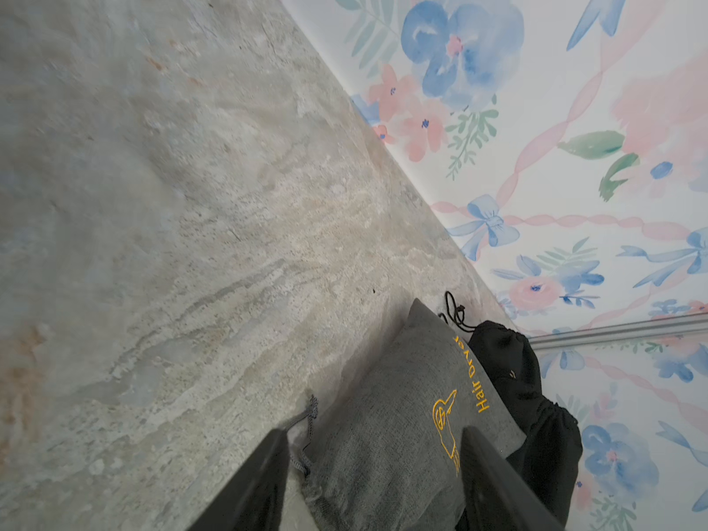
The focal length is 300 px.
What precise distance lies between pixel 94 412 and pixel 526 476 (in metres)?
0.414

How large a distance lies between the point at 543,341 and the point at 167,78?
100.3 cm

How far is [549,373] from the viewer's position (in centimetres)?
82.2

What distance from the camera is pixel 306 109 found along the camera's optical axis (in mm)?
337

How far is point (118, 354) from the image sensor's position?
167 mm

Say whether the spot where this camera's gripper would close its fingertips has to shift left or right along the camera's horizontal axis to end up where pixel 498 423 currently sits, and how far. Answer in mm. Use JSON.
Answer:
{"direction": "right", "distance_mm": 148}

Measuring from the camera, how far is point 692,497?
537 mm

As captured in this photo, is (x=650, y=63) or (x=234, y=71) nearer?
(x=234, y=71)

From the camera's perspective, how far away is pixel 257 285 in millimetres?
236

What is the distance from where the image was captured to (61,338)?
0.154m

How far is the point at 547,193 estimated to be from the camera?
50.3 cm

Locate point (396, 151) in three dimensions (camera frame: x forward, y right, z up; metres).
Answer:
(0.495, 0.072, 0.177)

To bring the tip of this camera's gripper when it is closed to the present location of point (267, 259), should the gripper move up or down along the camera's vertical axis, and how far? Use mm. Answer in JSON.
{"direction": "up", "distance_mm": 56}

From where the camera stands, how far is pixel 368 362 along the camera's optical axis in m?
0.307

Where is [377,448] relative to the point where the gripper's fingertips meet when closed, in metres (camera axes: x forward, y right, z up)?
(0.124, 0.011, -0.075)

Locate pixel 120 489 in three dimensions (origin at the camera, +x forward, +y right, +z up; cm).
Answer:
(15.4, -11.4, -10.4)

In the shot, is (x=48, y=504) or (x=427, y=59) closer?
(x=48, y=504)

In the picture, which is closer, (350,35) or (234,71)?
(234,71)

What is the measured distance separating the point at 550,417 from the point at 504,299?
44.3 centimetres

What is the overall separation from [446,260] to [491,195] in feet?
0.461

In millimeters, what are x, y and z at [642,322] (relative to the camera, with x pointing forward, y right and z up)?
(713, 749, -139)

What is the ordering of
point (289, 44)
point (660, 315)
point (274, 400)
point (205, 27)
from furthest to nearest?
point (660, 315), point (289, 44), point (205, 27), point (274, 400)

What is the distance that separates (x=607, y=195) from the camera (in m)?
0.482

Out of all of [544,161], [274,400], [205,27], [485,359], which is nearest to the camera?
[274,400]

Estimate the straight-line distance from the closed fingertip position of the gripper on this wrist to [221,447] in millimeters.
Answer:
141

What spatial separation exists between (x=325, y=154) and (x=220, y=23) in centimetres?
13.6

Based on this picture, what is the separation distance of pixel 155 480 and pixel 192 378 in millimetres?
49
